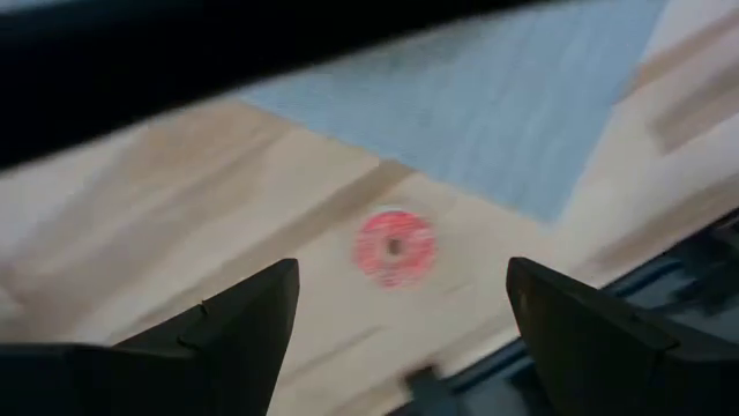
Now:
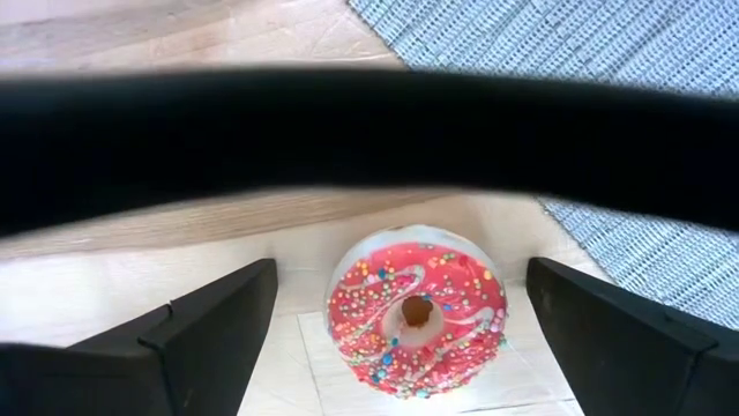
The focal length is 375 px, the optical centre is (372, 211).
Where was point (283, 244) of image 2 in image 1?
[322, 242]
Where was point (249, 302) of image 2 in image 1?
on the gripper
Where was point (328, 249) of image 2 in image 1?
[344, 236]
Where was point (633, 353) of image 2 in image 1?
on the gripper
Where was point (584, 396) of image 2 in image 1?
on the gripper
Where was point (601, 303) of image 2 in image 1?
on the gripper
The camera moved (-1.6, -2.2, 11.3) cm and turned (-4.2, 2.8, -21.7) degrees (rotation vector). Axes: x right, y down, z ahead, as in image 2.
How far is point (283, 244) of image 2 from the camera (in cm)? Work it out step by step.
Same point in image 1: (322, 242)
Lens distortion: small
With the camera's turn undone = (322, 242) rotated by (4.2, -2.8, 21.7) degrees = (301, 191)
Shift in y = 191 - 244 = -53 px
Pixels from centre = 191 - 211 = -20 px
Depth = (focal length · move down - pixels from centre · move ahead) / shift = (375 · (-2.2) - (-20) · 11.3) / (-53) = (-825 - (-226)) / (-53) = -599 / (-53) = 11.3 cm
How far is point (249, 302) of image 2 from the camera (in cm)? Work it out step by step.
Same point in image 1: it moves with the camera, so can't triangulate
Depth by eye ≈ 8.8 cm
